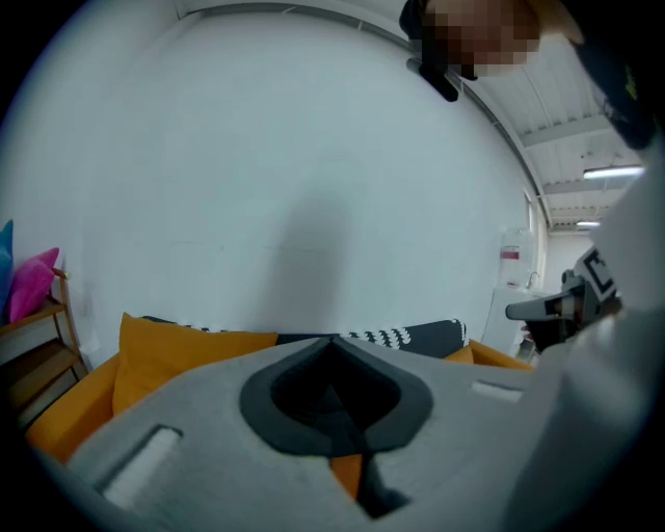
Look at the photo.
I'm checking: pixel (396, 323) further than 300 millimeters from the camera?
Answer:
yes
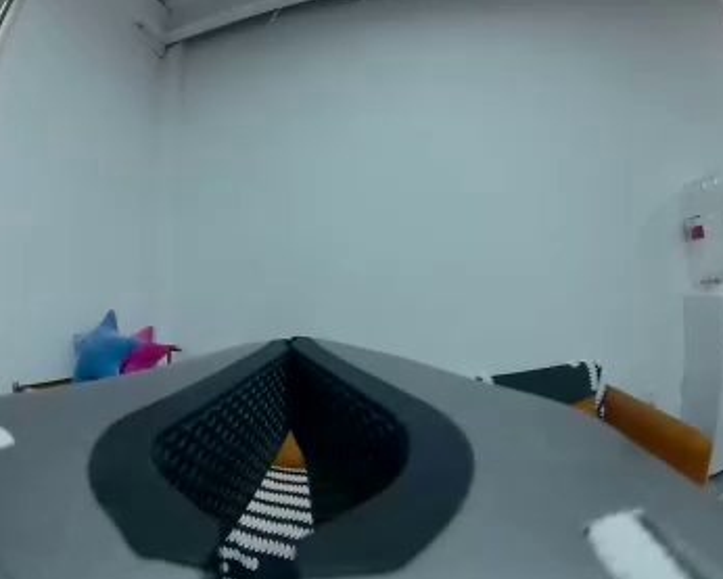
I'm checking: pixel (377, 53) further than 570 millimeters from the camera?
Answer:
yes
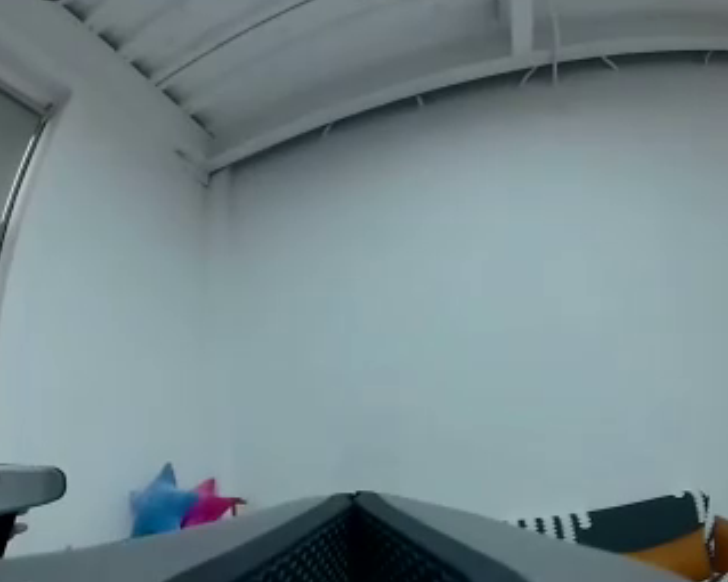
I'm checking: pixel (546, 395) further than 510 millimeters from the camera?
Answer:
yes
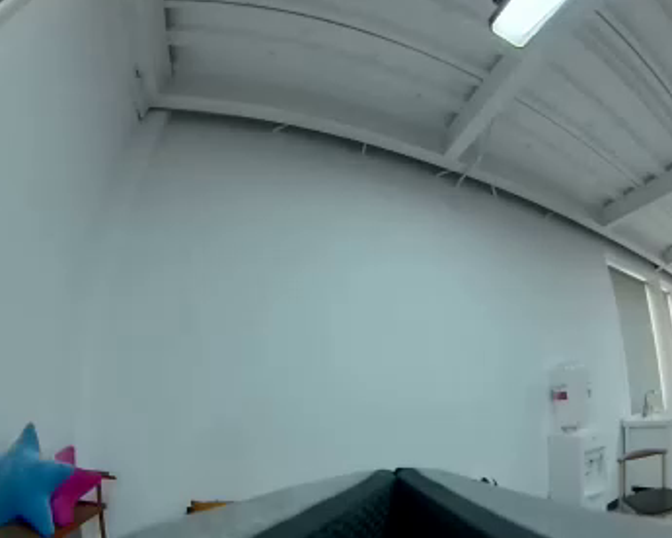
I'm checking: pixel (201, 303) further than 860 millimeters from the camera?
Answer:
yes
